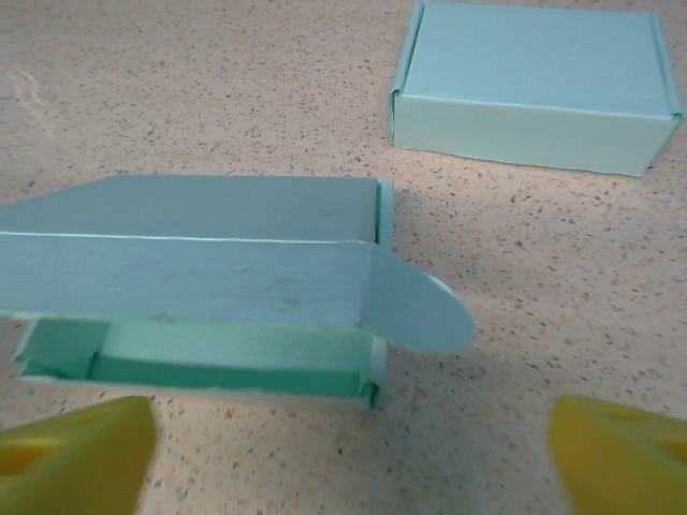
What's the distance from the claw tips to the light-blue paper box located at column 556, row 88? No need to be exact. 22 centimeters
